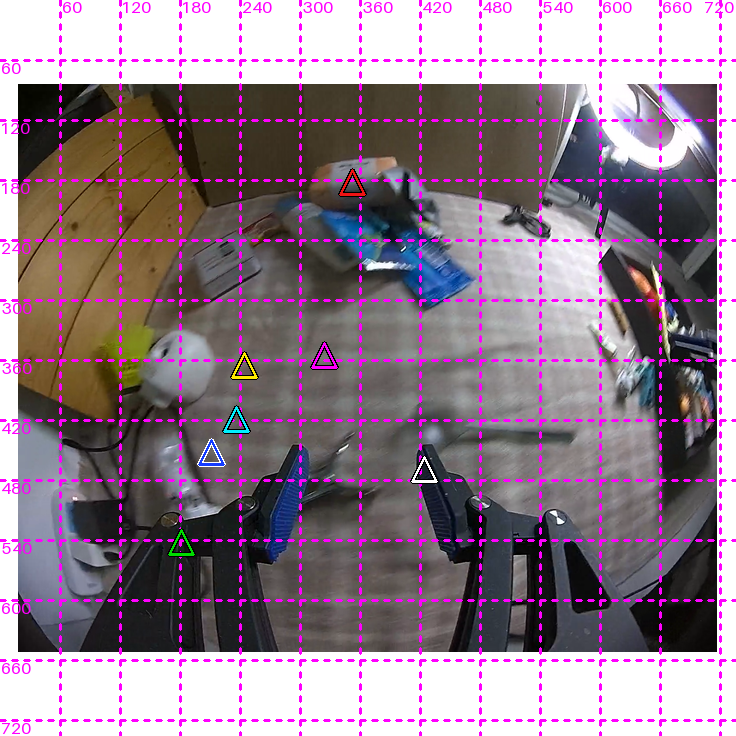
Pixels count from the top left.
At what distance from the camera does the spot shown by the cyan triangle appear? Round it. The camera is 18 cm from the spot shown by the cyan triangle.
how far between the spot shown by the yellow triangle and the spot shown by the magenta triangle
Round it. Around 7 cm, point to point.
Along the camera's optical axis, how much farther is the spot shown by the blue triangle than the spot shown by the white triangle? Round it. Roughly 7 cm farther from the camera.
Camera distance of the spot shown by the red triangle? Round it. Approximately 22 cm.
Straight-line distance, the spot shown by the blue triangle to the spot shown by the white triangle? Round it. Around 15 cm, point to point.
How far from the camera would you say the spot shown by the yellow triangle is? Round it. 20 cm from the camera.
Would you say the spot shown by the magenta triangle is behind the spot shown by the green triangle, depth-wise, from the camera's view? yep
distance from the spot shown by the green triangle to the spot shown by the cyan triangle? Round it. Roughly 13 cm.
